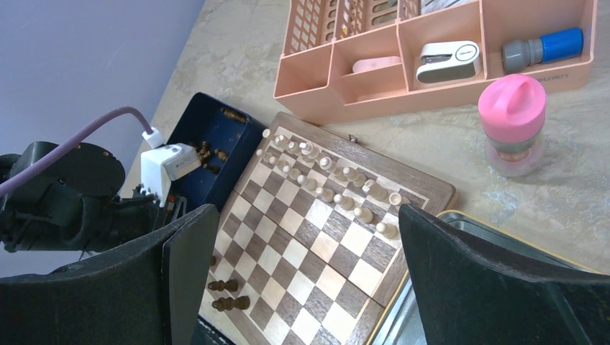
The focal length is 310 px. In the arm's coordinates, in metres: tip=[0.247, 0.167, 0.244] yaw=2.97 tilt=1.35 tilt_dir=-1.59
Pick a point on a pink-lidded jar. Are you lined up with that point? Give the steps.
Pink-lidded jar: at (513, 98)
Where the gripper would land if lowered vertically: (424, 261)
Error right in the image ≈ 0.101 m
Error up in the image ≈ 0.086 m
Image right, in the arm's axes = (cos(yaw), sin(yaw)) = (cos(2.97), sin(2.97)) = (-0.985, 0.171)
Image up, in the arm's axes = (-sin(yaw), cos(yaw)) = (-0.171, -0.985)
Move = error right × image right + error up × image up = 0.101 × (-0.985, 0.171) + 0.086 × (-0.171, -0.985) = (-0.114, -0.067) m
Goal = tip + move = (0.247, 0.167) + (-0.114, -0.067) = (0.133, 0.100) m
Length of the move = √((-0.114)² + (-0.067)²) = 0.132 m
Lined up (within 0.02 m)? 0.132 ≥ 0.02, so no
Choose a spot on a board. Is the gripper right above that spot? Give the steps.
Board: at (319, 269)
Where the gripper would land if lowered vertically: (424, 261)
Error right in the image ≈ -0.122 m
Error up in the image ≈ -0.001 m
Image right, in the arm's axes = (cos(yaw), sin(yaw)) = (cos(2.97), sin(2.97)) = (-0.985, 0.171)
Image up, in the arm's axes = (-sin(yaw), cos(yaw)) = (-0.171, -0.985)
Move = error right × image right + error up × image up = -0.122 × (-0.985, 0.171) + (-0.001) × (-0.171, -0.985) = (0.120, -0.020) m
Goal = tip + move = (0.247, 0.167) + (0.120, -0.020) = (0.367, 0.147) m
Length of the move = √(0.120² + (-0.020)²) = 0.122 m
Lined up (within 0.02 m)? 0.122 ≥ 0.02, so no
